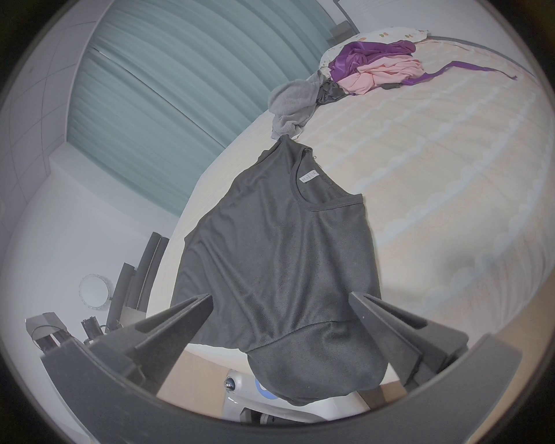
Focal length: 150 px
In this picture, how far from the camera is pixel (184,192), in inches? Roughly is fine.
82
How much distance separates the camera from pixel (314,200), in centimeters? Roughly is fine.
22
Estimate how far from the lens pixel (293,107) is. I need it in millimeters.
371
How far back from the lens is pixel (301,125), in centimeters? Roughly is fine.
40
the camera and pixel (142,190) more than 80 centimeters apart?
Yes
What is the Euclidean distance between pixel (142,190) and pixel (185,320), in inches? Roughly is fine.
111
